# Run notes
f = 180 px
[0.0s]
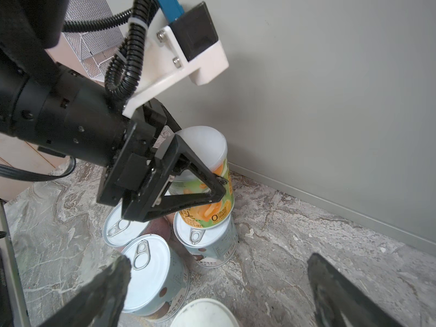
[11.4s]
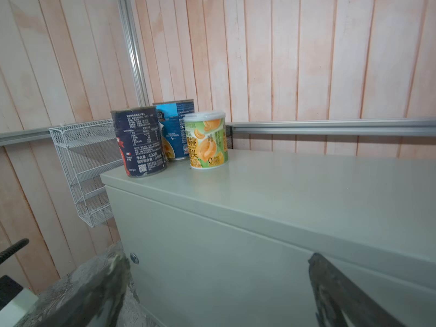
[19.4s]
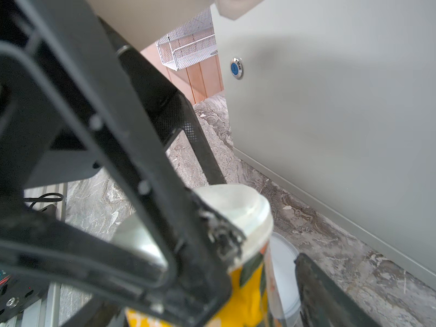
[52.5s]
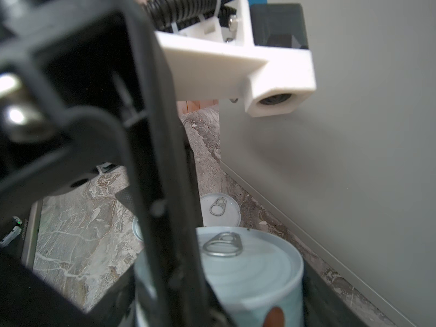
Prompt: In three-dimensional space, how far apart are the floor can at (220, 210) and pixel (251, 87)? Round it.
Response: 20 cm

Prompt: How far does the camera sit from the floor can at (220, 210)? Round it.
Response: 26 cm

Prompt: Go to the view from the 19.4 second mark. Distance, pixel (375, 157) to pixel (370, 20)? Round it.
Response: 10 cm

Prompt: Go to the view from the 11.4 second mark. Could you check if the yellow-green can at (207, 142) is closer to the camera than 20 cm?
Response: no

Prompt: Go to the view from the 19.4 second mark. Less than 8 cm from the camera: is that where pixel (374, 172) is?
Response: no

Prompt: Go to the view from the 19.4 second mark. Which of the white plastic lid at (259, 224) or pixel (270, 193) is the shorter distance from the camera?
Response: the white plastic lid at (259, 224)

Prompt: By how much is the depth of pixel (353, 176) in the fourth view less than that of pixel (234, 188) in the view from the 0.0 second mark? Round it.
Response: 14 cm

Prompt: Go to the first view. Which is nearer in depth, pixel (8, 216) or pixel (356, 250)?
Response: pixel (356, 250)

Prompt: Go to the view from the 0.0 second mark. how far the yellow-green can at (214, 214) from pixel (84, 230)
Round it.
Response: 29 cm

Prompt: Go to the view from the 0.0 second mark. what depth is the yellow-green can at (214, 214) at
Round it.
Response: 20 cm

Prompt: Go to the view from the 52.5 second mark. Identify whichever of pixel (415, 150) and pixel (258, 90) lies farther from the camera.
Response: pixel (415, 150)

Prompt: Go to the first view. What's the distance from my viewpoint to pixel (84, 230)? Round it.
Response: 35 cm

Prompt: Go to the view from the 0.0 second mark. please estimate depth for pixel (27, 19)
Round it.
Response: 9 cm

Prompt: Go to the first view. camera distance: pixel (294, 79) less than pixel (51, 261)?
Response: yes

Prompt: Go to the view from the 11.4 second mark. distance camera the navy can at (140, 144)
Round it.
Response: 30 cm

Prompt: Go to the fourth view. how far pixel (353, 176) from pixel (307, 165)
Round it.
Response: 5 cm

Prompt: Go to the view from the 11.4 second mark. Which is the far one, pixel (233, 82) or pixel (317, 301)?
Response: pixel (233, 82)

